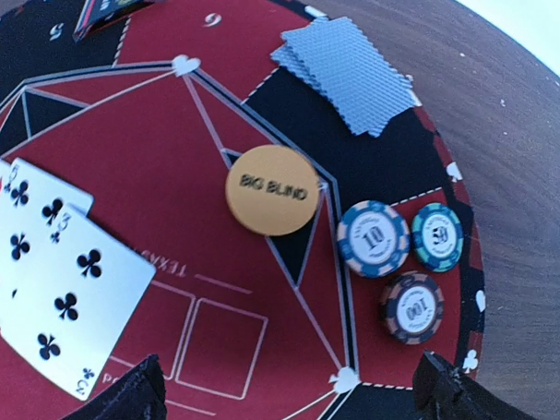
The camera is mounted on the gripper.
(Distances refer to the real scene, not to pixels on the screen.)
Prompt: Quick check: how far is the spot at pixel (518, 353) from the spot at pixel (65, 185)?
Response: 12.9 inches

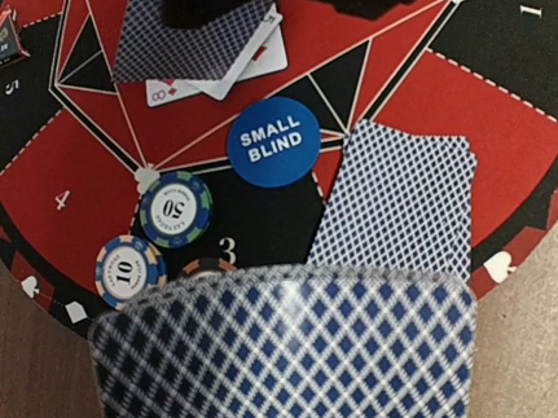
Prompt: Quick check: how far is the spot at pixel (447, 3) from the spot at pixel (14, 39)?
Response: 12.2 inches

